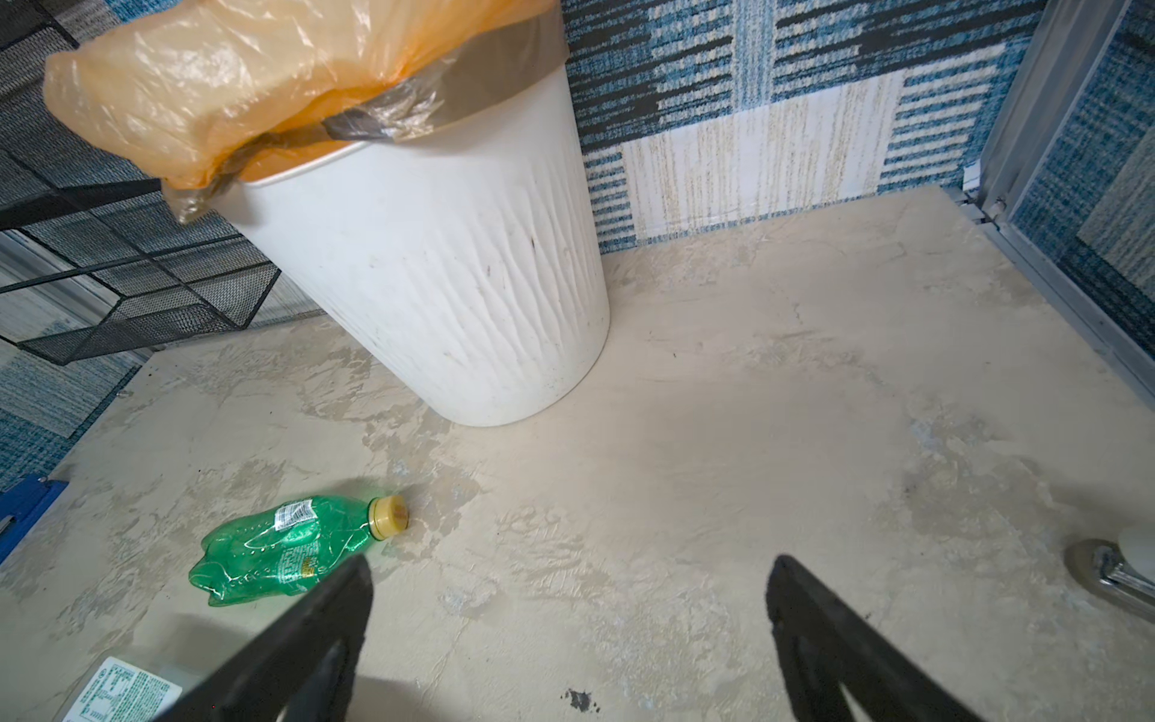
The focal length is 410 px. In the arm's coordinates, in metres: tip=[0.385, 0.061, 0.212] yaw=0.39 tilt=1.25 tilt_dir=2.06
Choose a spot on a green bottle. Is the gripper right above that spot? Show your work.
Green bottle: at (271, 552)
Spot straight below the gripper: (665, 696)
Error right in the image ≈ -0.290 m
Error up in the image ≈ 0.092 m
Image right, in the arm's axes = (cos(yaw), sin(yaw)) = (cos(0.39), sin(0.39)) = (0.925, 0.380)
Image up, in the arm's axes = (-sin(yaw), cos(yaw)) = (-0.380, 0.925)
Move = error right × image right + error up × image up = -0.290 × (0.925, 0.380) + 0.092 × (-0.380, 0.925) = (-0.303, -0.025) m
New position = tip + move = (0.385, 0.061) + (-0.303, -0.025) = (0.082, 0.036) m
Length of the move = √((-0.303)² + (-0.025)²) = 0.304 m
Lined up (within 0.02 m)? 0.304 ≥ 0.02, so no
